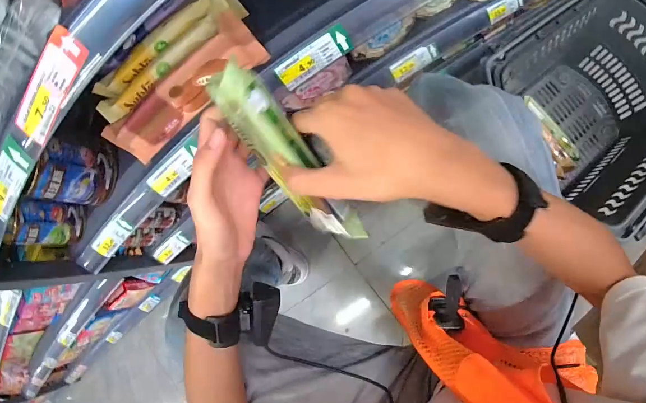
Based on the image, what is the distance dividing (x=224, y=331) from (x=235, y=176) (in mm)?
147

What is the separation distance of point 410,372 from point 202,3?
553 mm

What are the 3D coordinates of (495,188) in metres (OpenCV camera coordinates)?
(0.121, -0.008, 0.223)

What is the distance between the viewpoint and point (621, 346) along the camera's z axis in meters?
0.172

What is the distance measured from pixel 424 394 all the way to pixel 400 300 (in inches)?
6.76

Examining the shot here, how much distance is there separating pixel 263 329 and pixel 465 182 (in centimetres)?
25.5

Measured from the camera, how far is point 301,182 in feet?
0.854

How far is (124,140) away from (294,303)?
0.614 m

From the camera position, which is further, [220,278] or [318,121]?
[220,278]

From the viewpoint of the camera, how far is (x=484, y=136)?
0.945 ft

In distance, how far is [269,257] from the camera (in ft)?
2.310

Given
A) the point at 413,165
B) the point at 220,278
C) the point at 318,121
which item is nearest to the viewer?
the point at 413,165

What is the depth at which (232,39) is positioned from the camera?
12.89 inches

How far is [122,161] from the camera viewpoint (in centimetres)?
41.0

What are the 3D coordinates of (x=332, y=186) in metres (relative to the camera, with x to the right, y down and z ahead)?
(0.007, -0.010, 0.249)

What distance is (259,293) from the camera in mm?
339

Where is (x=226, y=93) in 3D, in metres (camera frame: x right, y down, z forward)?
(-0.075, -0.077, 0.242)

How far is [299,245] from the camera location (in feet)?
2.866

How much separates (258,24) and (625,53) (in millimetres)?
753

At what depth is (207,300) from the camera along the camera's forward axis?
295 millimetres

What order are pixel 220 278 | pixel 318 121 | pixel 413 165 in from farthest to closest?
pixel 220 278
pixel 318 121
pixel 413 165
